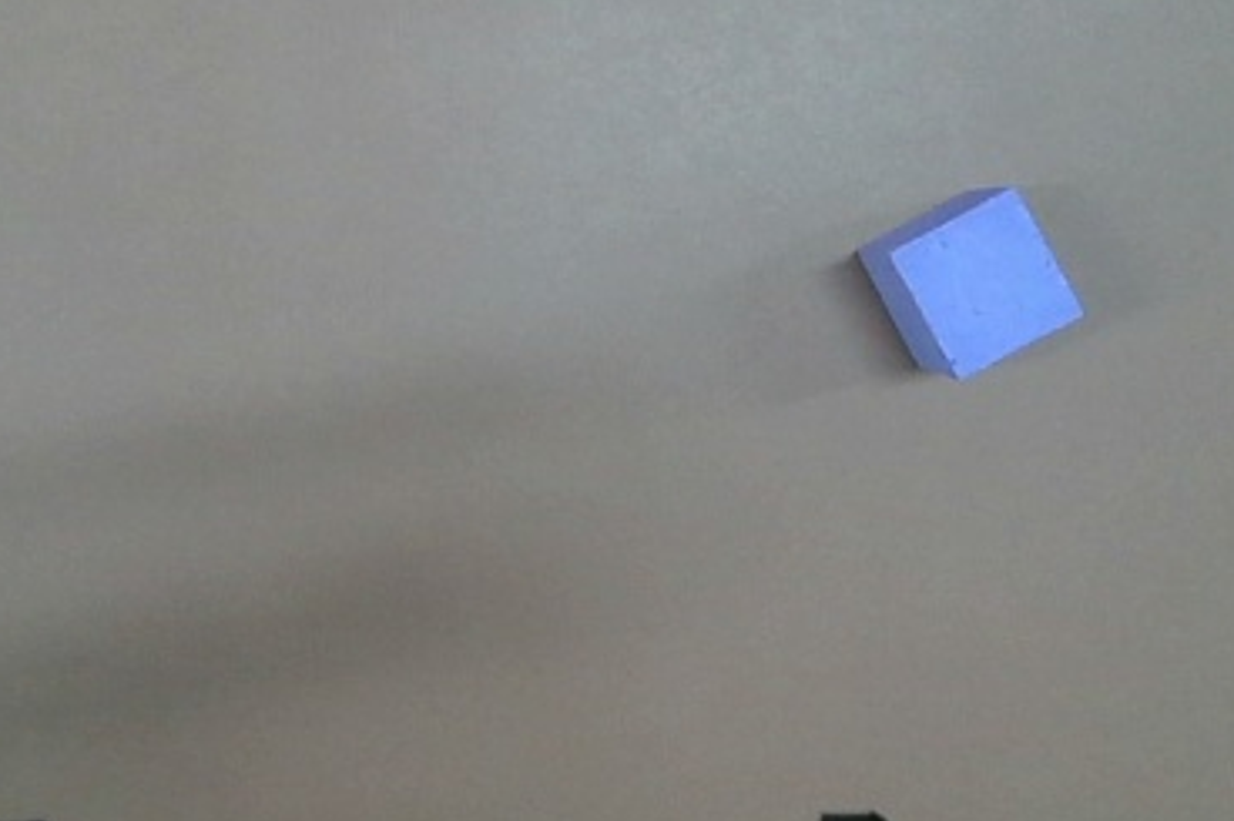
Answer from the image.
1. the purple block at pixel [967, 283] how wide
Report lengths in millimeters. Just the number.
73
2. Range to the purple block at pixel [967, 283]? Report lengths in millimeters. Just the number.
532
